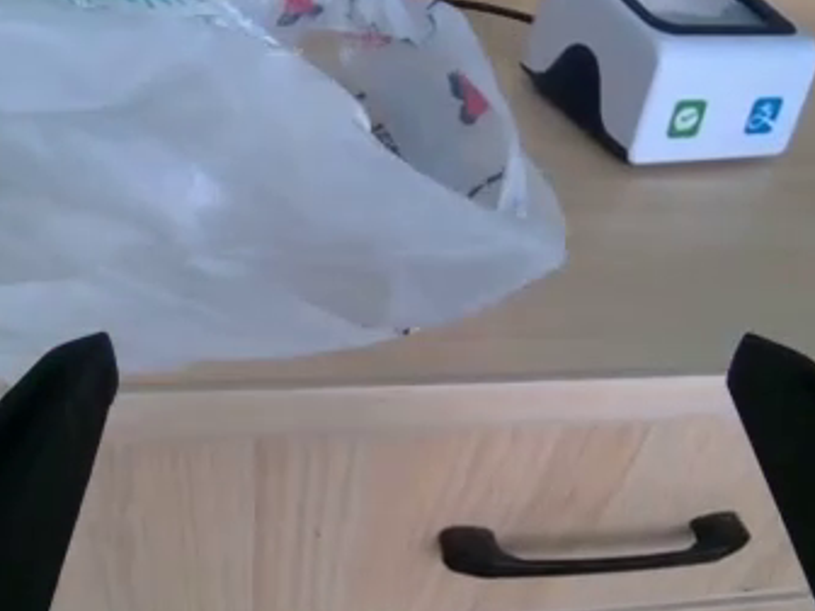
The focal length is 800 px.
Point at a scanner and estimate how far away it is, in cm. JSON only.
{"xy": [660, 49], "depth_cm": 32.4}
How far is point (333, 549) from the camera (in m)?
0.27
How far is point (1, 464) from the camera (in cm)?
9.4
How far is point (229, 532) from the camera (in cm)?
25.4
